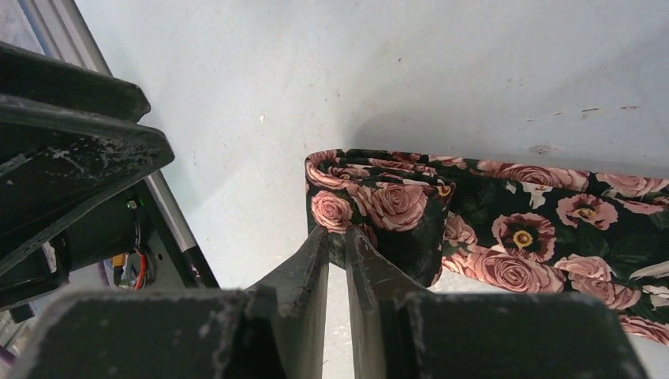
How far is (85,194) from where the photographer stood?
10.7 cm

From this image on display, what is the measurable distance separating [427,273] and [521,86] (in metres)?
0.084

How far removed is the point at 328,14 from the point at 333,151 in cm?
7.1

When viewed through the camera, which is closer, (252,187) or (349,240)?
(349,240)

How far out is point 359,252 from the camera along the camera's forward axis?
0.348 ft

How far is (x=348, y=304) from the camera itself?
0.209 metres

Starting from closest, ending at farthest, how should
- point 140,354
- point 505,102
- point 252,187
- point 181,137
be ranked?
1. point 140,354
2. point 505,102
3. point 252,187
4. point 181,137

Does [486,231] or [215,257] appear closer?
[486,231]

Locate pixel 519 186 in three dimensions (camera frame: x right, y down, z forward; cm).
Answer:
(7.3, -0.1, 13.6)

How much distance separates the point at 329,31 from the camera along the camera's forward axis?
17.5cm

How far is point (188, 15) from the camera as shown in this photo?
0.226m

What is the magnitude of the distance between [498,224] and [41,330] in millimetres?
145

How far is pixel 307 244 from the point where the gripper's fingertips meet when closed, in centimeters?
3.4

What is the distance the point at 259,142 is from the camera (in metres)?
0.217

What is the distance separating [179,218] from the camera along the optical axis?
11.24 inches

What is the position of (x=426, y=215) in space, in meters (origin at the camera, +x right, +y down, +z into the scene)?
(0.033, 0.010, 0.127)

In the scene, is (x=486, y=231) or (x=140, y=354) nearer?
(x=140, y=354)

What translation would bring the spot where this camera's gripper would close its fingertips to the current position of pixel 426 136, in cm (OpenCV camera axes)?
(4.3, -4.3, 1.1)

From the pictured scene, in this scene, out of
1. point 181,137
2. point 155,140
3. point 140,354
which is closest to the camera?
point 140,354

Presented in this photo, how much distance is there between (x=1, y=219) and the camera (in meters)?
0.096

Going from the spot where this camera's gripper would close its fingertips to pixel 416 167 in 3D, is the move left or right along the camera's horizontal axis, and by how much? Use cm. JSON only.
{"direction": "right", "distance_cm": 3.8}

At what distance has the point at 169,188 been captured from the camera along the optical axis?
11.09 inches

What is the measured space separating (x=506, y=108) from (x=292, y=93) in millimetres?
113

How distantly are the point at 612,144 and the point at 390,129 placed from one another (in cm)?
8.9

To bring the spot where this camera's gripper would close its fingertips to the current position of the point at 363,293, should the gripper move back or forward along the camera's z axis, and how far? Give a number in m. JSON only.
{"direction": "back", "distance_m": 0.073}

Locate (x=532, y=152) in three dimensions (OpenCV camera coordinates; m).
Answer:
(0.080, -0.015, 0.139)

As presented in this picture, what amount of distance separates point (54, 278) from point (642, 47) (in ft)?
1.115
